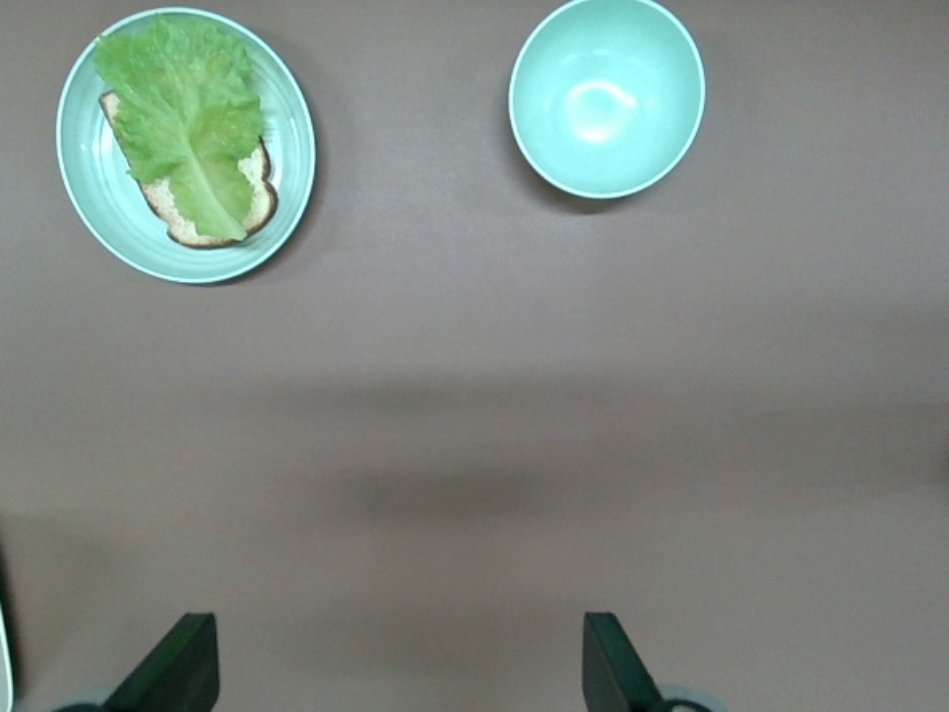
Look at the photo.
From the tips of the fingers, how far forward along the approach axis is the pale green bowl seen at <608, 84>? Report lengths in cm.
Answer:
around 32.4cm
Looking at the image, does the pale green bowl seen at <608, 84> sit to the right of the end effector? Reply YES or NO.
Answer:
YES
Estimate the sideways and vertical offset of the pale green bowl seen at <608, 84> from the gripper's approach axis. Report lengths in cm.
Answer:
right: 13.5cm, up: 26.6cm
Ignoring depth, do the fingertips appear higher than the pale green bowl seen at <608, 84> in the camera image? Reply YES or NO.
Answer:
NO
